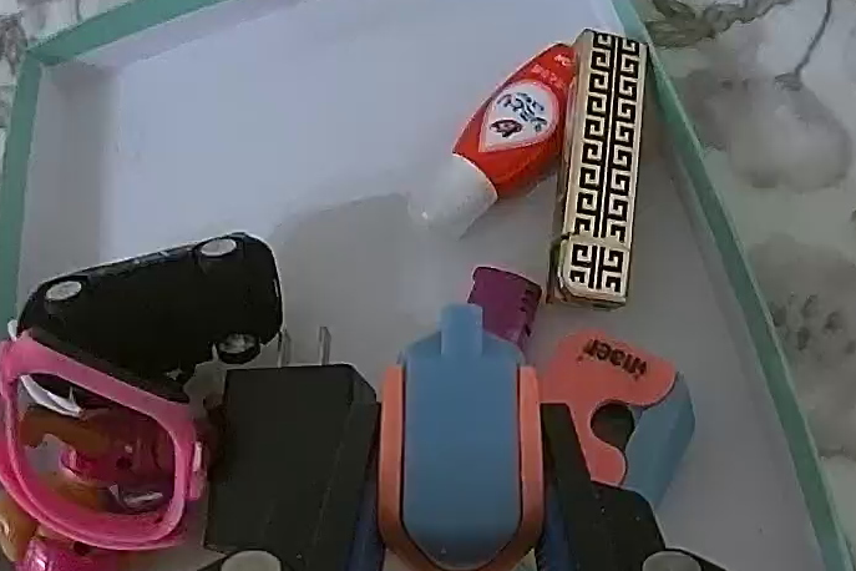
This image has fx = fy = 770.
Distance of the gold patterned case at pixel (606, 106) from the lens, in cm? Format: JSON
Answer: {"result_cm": 21.8}
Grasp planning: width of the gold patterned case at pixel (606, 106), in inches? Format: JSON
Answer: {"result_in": 0.9}
